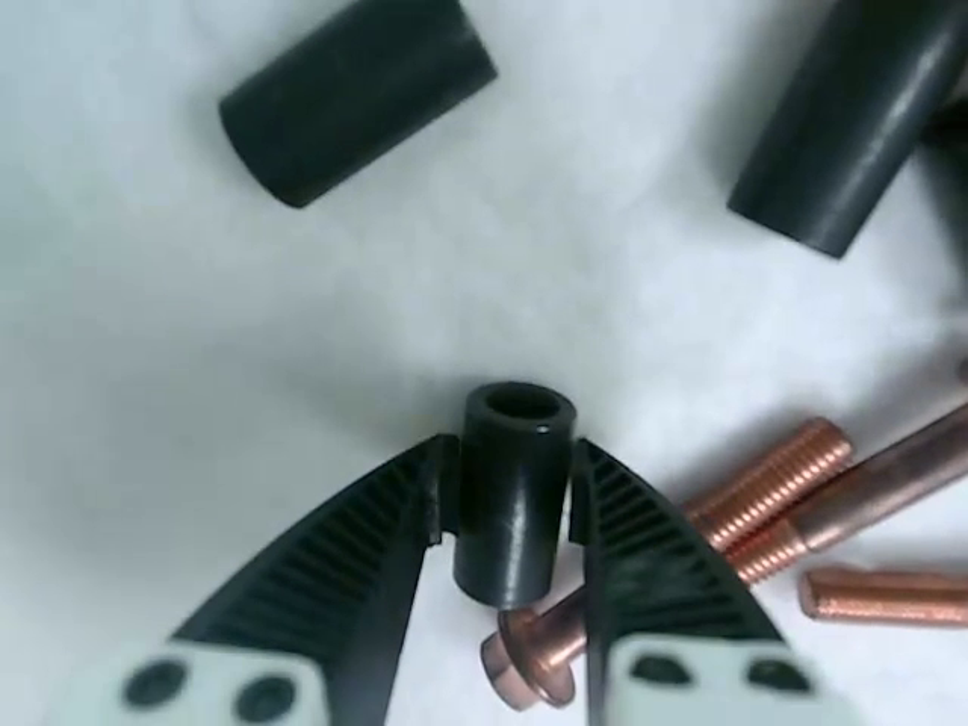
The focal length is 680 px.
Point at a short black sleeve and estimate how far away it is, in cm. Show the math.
Position in the image: (516, 481)
Endpoints: (495, 606), (525, 383)
Size in pixels = sqrt((525 - 495)^2 + (606 - 383)^2) = 225 px
Real size ≈ 3.7 cm
Depth = focal length * real size / size in pixels = 680 * 3.7 / 225 = 11.2 cm
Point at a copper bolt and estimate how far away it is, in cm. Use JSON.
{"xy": [531, 661], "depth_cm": 11.7}
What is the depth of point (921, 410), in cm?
10.9
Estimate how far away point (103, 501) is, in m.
0.12
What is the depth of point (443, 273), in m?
0.10
